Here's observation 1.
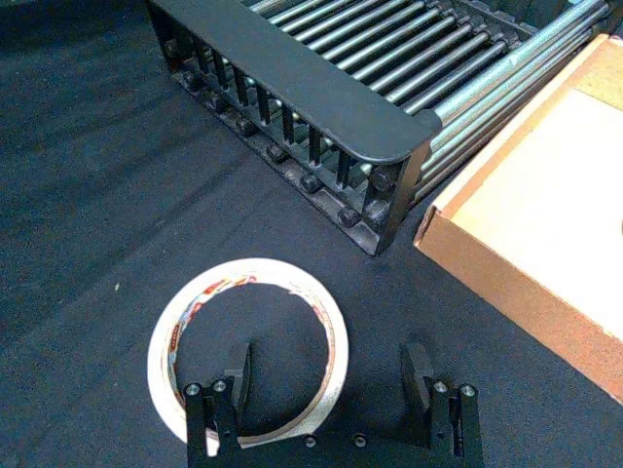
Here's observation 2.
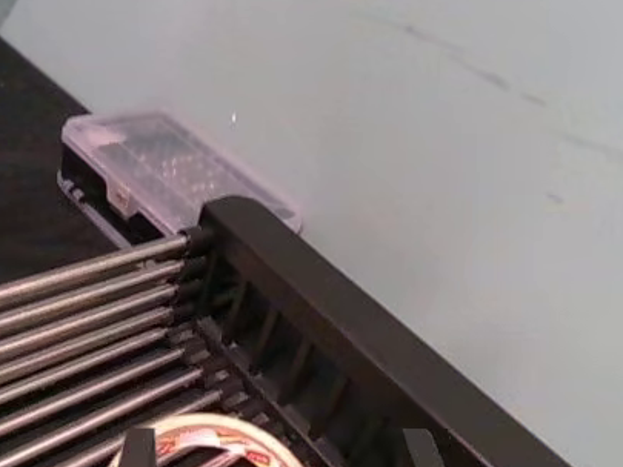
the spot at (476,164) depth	32 centimeters
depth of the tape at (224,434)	27 centimeters
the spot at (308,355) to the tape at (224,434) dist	5 centimeters
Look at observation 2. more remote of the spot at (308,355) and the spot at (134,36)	the spot at (134,36)
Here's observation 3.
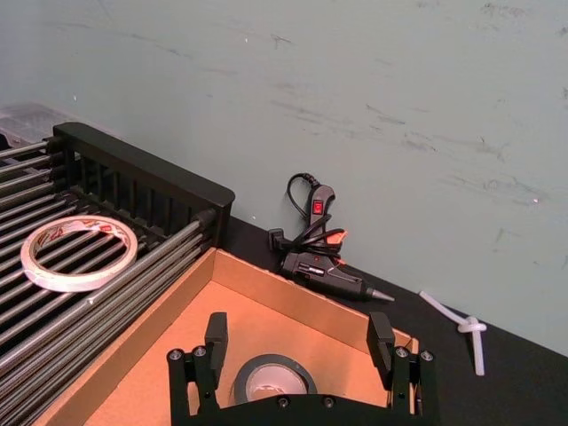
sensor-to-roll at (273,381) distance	25 centimeters
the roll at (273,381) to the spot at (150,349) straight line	10 centimeters
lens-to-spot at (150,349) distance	27 centimeters
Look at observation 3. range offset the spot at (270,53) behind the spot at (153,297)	8 centimeters
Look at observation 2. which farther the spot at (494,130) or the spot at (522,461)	the spot at (494,130)
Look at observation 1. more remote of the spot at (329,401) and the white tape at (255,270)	the white tape at (255,270)
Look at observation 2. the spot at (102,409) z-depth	27 centimeters
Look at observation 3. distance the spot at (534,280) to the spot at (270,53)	35 centimeters
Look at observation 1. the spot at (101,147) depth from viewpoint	26 centimeters
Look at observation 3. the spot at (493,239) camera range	35 centimeters
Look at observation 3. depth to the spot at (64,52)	45 centimeters
